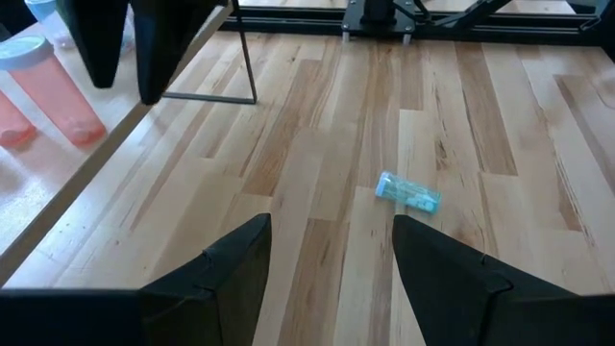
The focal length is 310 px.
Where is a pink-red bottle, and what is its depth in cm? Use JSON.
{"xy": [29, 61], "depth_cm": 16.2}
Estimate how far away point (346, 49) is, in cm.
53.6
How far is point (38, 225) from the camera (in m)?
0.17
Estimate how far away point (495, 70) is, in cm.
47.1
